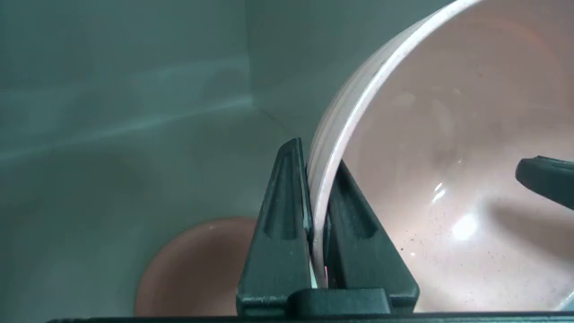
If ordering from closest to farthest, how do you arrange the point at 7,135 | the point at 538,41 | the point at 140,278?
1. the point at 538,41
2. the point at 140,278
3. the point at 7,135

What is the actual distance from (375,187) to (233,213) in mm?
277

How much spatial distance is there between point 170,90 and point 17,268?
427 millimetres

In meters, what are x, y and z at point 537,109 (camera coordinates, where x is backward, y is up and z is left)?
(-0.146, 0.028, -0.125)

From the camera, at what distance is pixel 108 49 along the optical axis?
1.745 ft

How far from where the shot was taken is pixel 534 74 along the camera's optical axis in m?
0.14

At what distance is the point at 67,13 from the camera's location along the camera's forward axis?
0.47 m

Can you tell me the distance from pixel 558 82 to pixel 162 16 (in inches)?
23.48

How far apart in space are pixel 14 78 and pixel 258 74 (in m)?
0.43

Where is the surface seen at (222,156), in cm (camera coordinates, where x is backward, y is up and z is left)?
(-50.3, 1.5, 11.0)

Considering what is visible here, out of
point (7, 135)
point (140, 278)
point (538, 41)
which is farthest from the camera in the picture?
point (7, 135)

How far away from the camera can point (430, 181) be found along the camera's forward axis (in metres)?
0.17

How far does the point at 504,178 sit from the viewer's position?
0.16 m

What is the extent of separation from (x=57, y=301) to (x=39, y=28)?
1.394 ft

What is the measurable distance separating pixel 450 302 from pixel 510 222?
2.25 inches

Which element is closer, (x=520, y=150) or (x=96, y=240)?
(x=520, y=150)

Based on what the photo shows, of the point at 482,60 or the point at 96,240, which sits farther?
the point at 96,240

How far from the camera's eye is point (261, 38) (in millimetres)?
603

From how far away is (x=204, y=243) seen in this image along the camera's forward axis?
33.4cm

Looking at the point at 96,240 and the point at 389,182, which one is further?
the point at 96,240

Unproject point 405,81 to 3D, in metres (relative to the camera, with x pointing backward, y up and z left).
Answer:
(-0.133, 0.038, -0.053)

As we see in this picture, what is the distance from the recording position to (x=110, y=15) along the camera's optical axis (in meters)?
0.50

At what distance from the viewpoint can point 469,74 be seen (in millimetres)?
142
